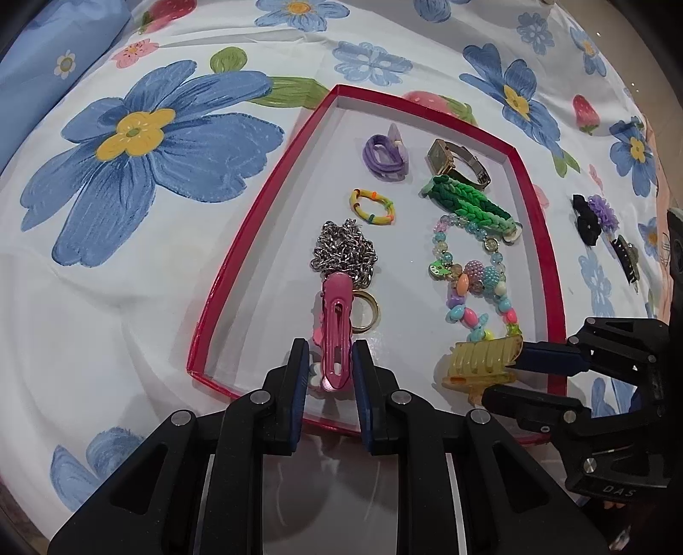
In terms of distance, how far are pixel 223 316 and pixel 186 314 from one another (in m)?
0.021

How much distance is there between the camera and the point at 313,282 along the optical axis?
0.484 feet

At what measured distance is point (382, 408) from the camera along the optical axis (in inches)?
2.97

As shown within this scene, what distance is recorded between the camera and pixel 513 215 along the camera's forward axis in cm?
20.3

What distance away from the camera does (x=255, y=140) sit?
182 mm

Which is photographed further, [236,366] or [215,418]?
[236,366]

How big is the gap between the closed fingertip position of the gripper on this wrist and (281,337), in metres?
0.025

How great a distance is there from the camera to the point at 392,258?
16.3 cm

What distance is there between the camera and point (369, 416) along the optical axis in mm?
74

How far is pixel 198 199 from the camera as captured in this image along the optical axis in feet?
0.492

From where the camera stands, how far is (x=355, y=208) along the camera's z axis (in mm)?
174

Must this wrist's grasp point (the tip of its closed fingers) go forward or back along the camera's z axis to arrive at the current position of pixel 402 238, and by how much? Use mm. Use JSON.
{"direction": "forward", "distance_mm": 41}

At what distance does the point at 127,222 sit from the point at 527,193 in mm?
333

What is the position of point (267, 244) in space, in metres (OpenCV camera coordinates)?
(-0.036, -0.021, 0.151)

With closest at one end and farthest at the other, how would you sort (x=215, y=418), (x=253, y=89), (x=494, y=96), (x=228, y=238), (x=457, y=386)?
(x=215, y=418)
(x=457, y=386)
(x=228, y=238)
(x=253, y=89)
(x=494, y=96)

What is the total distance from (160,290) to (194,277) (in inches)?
0.83

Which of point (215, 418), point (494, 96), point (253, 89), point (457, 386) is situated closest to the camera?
point (215, 418)

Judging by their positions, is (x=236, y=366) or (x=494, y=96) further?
(x=494, y=96)

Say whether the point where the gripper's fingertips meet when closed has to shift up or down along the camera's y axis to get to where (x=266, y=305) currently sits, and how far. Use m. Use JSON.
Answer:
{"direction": "up", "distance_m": 0.022}

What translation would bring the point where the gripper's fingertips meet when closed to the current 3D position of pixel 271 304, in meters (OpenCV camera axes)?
(-0.031, -0.022, 0.008)

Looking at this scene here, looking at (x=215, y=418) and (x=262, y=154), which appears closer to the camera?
(x=215, y=418)

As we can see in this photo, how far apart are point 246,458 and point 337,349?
0.075 m

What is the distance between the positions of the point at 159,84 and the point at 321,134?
0.216m

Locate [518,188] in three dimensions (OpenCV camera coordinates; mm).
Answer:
(195, -96, 207)

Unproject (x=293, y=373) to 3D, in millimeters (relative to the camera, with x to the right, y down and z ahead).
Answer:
(-13, 34, 93)

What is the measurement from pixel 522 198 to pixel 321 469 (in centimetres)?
27.8

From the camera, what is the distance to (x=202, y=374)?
105mm
